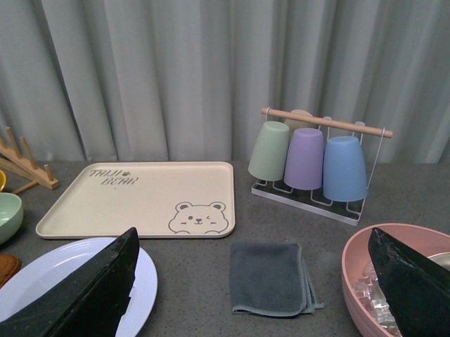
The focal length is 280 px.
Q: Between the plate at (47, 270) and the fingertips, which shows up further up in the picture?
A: The fingertips
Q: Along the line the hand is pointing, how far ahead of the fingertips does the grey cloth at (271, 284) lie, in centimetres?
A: Approximately 20.4 centimetres
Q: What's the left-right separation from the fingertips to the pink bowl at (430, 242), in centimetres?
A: 28.1 centimetres right
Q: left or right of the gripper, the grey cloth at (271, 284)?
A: Right
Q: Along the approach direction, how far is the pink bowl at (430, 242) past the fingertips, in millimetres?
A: Approximately 214 millimetres
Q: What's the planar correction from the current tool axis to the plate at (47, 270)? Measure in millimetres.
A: 278 millimetres left / 271 millimetres down
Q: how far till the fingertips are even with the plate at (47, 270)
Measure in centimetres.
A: Approximately 21.2 centimetres
